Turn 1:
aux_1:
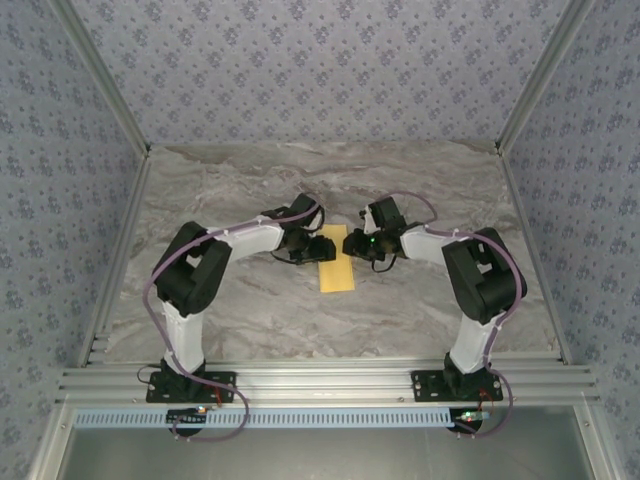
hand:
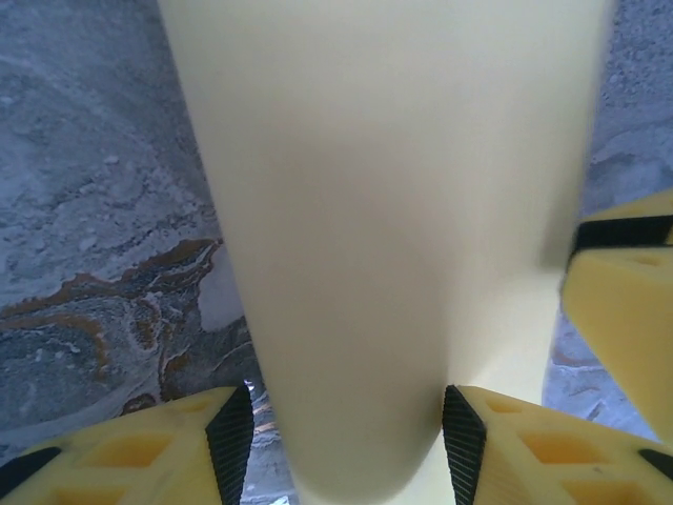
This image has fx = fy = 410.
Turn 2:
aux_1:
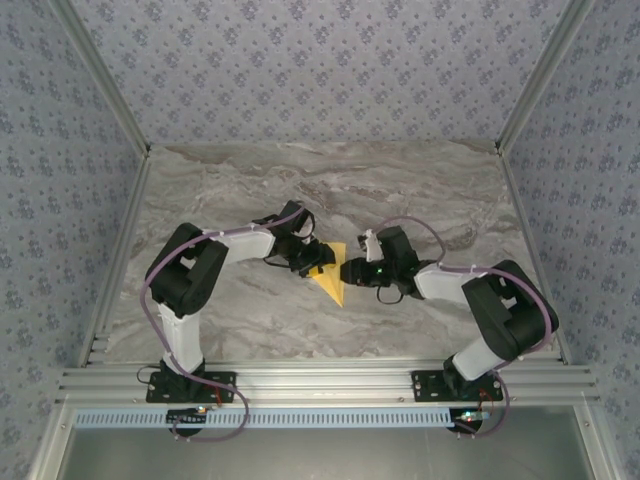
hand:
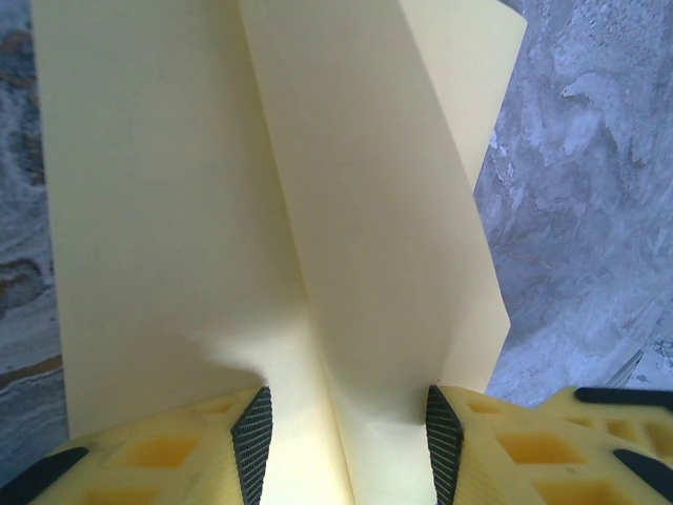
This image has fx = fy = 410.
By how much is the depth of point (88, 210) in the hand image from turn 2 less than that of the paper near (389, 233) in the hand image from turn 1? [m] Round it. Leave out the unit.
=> 0.04
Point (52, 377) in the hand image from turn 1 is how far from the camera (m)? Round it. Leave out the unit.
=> 0.08
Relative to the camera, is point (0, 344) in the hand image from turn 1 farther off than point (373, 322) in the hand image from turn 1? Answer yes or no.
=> no
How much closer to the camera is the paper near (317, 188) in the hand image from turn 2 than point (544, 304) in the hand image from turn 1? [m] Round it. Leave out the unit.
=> 0.05
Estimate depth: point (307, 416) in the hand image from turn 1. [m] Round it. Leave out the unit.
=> 0.10
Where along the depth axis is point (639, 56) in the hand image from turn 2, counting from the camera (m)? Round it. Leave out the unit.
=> 0.15
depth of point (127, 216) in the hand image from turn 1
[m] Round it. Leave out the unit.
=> 0.07
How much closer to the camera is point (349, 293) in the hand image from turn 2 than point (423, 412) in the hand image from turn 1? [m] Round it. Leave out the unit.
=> 0.02
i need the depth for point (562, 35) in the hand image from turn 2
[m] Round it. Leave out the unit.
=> 0.11
